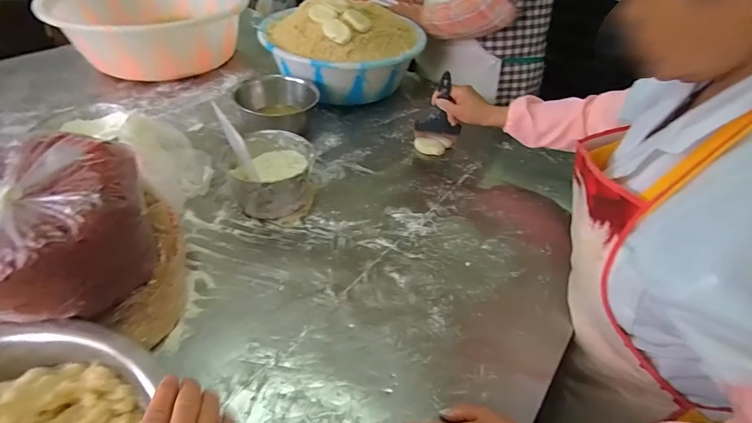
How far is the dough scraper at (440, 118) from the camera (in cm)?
78.6
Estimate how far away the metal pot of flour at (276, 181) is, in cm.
66.8
